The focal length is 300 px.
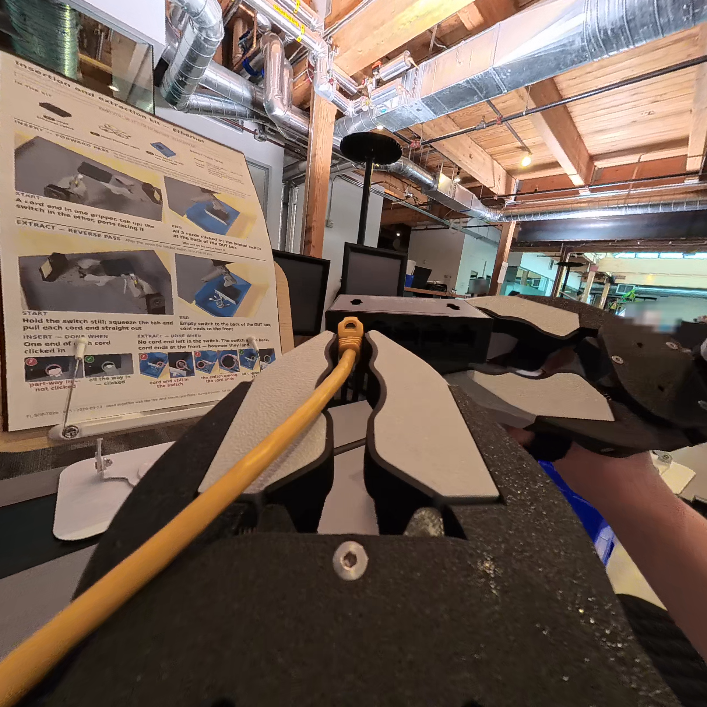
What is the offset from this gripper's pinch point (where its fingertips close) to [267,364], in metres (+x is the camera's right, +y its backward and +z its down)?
(-0.127, -0.296, 0.025)

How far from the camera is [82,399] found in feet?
0.982

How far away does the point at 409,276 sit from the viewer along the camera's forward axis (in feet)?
8.455

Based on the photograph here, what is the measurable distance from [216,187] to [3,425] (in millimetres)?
380

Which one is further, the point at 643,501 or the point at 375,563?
the point at 643,501

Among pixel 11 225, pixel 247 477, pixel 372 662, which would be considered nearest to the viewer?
pixel 372 662

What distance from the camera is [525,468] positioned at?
70mm

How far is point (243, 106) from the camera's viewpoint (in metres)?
3.087

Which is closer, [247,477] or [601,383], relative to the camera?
[247,477]

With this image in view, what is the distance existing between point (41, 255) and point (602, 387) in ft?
1.574

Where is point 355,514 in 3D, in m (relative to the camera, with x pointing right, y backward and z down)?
(0.003, -0.417, 0.227)

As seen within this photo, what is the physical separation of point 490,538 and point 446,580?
1.5cm

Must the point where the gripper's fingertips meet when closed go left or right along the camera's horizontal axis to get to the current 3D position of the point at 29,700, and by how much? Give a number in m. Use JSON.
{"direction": "left", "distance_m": 0.042}

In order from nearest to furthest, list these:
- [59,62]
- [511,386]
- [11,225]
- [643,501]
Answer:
[511,386] < [643,501] < [11,225] < [59,62]

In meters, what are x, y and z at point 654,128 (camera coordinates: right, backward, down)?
(3.840, -3.779, -2.864)

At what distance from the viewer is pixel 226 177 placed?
0.473m

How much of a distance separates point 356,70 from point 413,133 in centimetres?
182.2

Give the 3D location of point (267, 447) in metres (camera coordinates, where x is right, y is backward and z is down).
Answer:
(-0.019, -0.067, 0.021)

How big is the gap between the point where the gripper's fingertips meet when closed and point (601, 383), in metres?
0.141

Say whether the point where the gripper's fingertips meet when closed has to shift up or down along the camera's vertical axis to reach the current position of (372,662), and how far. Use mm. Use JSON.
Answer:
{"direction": "down", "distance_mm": 49}

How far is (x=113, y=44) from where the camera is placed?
8.065ft

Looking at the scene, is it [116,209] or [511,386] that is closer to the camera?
[511,386]

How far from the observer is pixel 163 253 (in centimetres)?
36.8

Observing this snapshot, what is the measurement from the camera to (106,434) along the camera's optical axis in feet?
1.000

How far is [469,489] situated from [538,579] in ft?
0.059

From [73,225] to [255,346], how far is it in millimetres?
229

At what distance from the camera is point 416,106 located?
8.615ft
